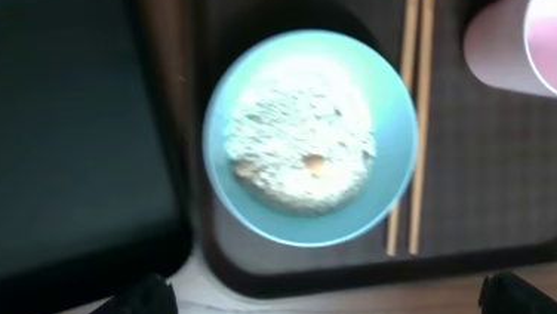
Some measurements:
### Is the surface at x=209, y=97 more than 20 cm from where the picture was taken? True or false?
True

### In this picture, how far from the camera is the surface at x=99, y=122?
Roughly 30 cm.

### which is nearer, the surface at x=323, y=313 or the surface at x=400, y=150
The surface at x=400, y=150 sits closer.

